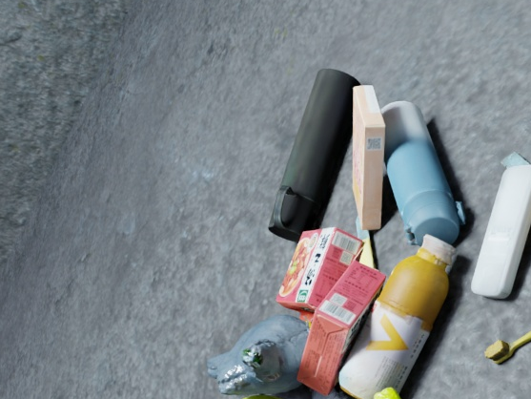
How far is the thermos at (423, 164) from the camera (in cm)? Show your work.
Opposite edges: (400, 100), (447, 243)
Real size parallel to the image plane ≈ 17.4 cm
Size in the image = √((447 - 400)² + (243 - 100)²) = 151 px
Focal length ≈ 870 px
Depth = focal length × real size / size in the image = 870 × 17.4 / 151 = 100.3 cm
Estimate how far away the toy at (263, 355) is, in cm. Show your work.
Opposite edges: (208, 360), (301, 360)
Real size parallel to the image plane ≈ 11.4 cm
Size in the image = 301 - 208 = 93 px
Depth = focal length × real size / size in the image = 870 × 11.4 / 93 = 106.6 cm
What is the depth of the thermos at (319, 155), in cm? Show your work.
Opposite edges: (344, 71), (288, 240)
Real size parallel to the image plane ≈ 24.9 cm
Size in the image = √((344 - 288)² + (240 - 71)²) = 178 px
Depth = focal length × real size / size in the image = 870 × 24.9 / 178 = 121.7 cm
